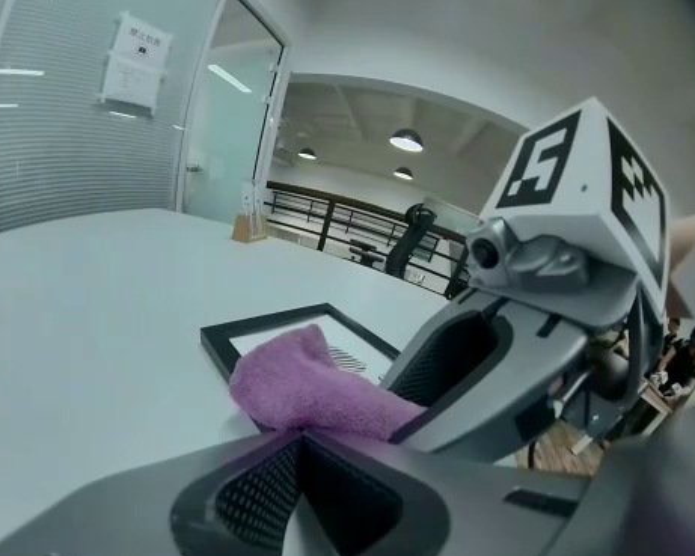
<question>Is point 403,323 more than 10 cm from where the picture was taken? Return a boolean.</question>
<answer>true</answer>
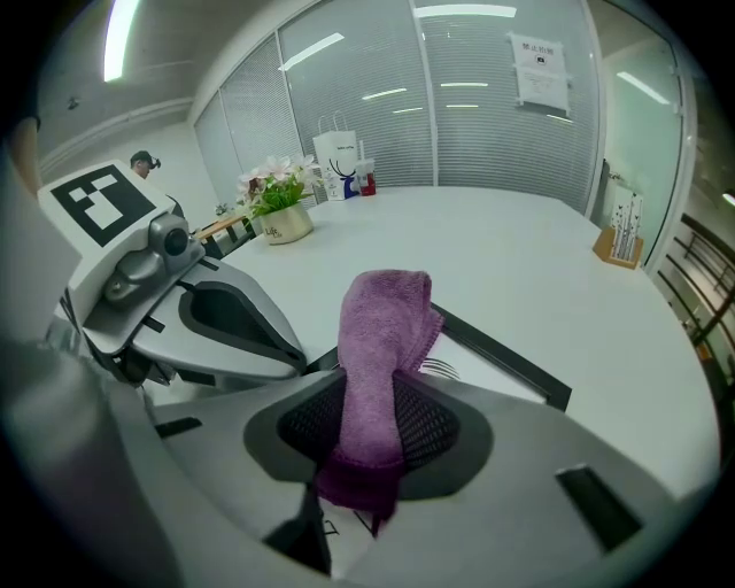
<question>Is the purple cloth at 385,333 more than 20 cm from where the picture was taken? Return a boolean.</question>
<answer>false</answer>
